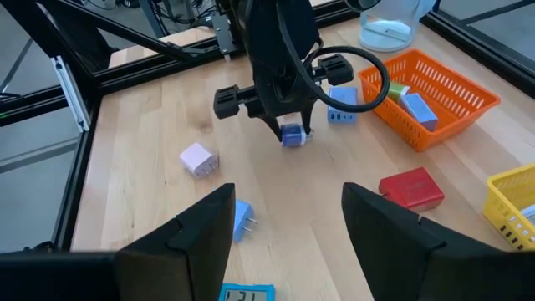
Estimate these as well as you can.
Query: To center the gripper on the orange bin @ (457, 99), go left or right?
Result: Right
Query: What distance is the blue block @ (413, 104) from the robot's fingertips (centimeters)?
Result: Roughly 33.9 centimeters
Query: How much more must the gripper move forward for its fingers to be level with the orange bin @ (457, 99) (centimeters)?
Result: Roughly 29.9 centimeters
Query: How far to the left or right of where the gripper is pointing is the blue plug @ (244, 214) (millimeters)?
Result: 38 millimeters left
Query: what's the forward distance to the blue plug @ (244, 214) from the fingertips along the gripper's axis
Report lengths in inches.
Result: Roughly 7.6 inches
